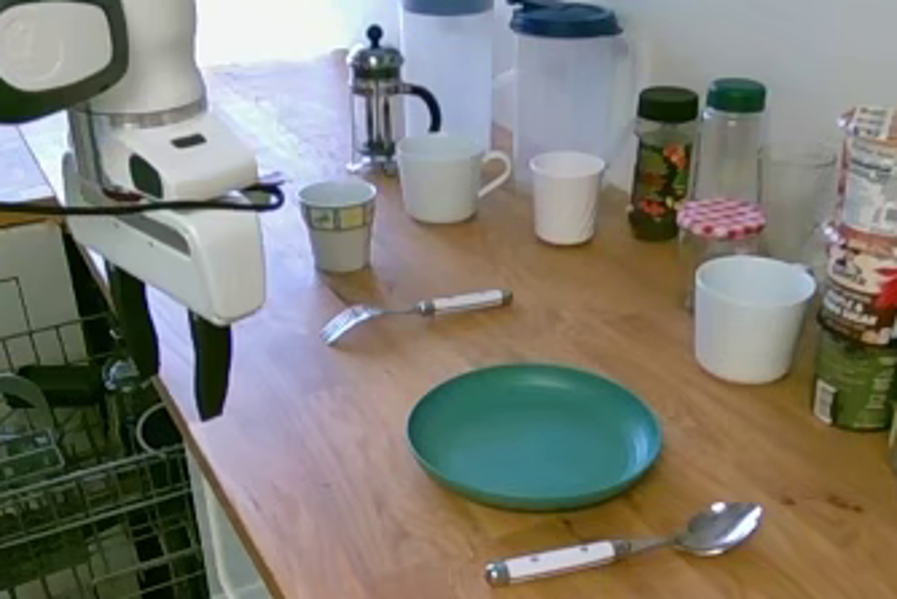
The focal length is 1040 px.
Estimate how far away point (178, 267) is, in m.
0.669
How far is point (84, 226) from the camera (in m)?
0.751
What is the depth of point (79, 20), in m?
0.560
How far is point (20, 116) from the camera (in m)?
0.569
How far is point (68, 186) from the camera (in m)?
0.745
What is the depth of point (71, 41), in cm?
56.1
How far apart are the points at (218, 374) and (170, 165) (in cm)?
16.2
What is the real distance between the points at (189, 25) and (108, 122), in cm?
7.6
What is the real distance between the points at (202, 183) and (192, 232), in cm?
2.9
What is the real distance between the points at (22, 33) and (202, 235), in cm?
14.3
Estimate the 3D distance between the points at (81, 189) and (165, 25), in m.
0.171
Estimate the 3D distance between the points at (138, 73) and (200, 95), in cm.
4.6
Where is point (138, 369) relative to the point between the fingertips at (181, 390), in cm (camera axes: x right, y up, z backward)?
-3.7, 1.7, -1.4
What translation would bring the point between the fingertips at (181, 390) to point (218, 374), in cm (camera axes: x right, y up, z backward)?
4.0, 0.9, 4.8
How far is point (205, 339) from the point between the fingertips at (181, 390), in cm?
9.0
